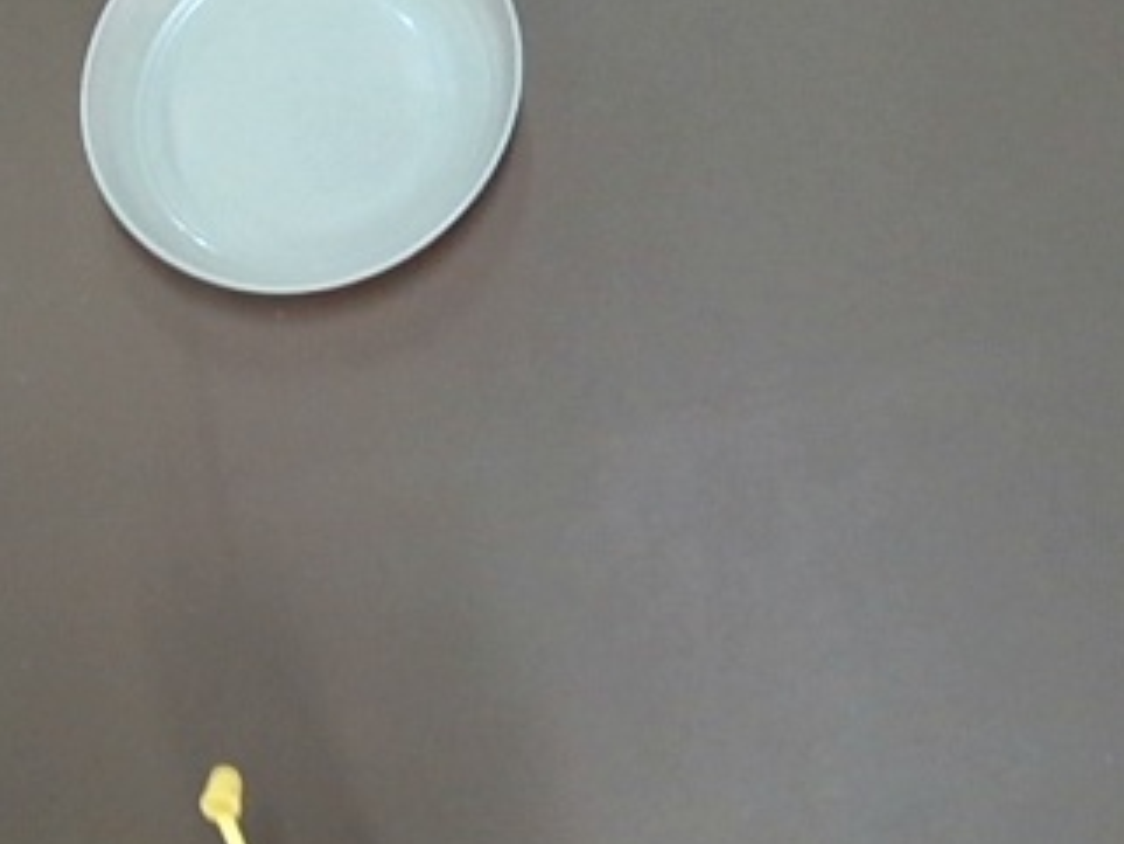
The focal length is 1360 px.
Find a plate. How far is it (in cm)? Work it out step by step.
Position in the image: (306, 54)
Edge pixels: (85, 85), (519, 85)
Apparent size = 519 − 85 = 434 px
Actual size ≈ 19.7 cm
Depth = focal length × actual size / apparent size = 1360 × 19.7 / 434 = 61.7 cm
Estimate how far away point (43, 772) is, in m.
0.57
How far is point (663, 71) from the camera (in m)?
0.60
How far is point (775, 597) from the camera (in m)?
0.55
